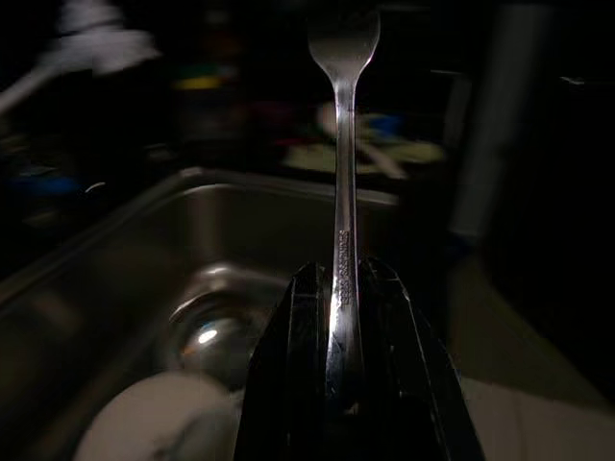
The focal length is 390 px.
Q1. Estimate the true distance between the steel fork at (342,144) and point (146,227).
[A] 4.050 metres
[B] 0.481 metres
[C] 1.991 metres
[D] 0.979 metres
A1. B

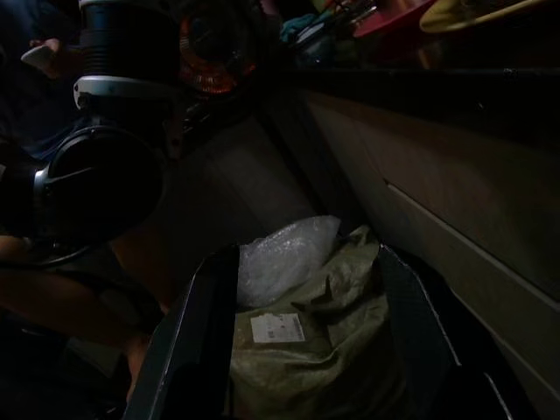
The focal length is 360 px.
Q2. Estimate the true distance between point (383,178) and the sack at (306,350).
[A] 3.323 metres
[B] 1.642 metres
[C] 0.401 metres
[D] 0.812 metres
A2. C

